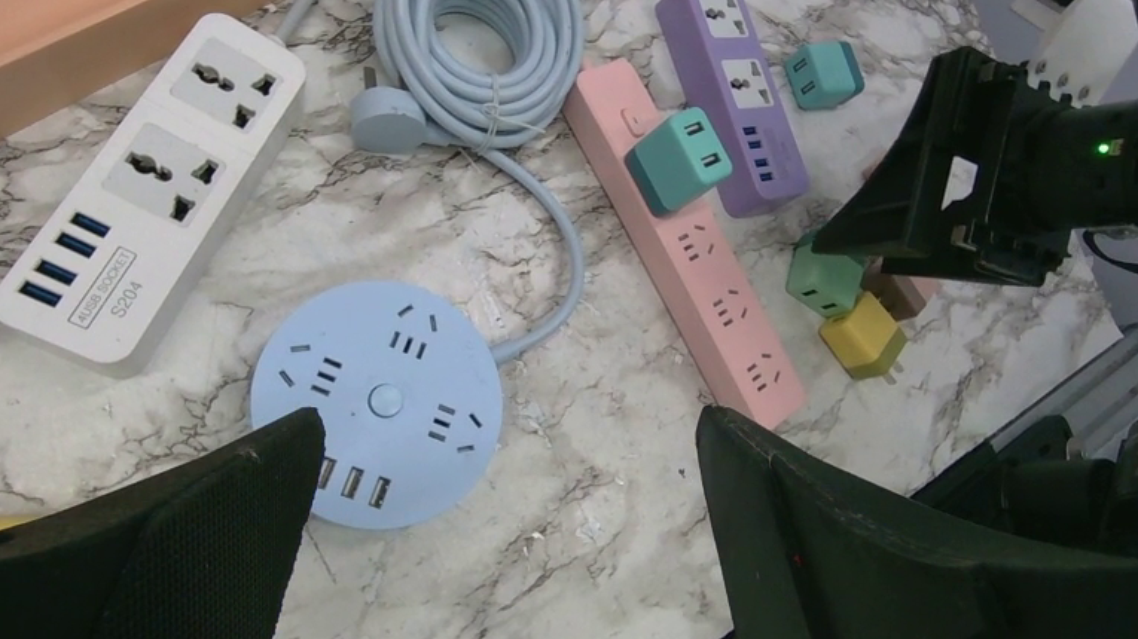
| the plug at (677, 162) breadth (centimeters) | 4.8 |
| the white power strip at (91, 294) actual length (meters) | 0.158 |
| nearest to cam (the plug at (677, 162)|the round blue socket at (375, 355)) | round blue socket |
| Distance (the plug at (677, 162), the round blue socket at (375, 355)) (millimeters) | 177 |
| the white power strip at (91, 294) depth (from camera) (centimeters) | 23.9 |
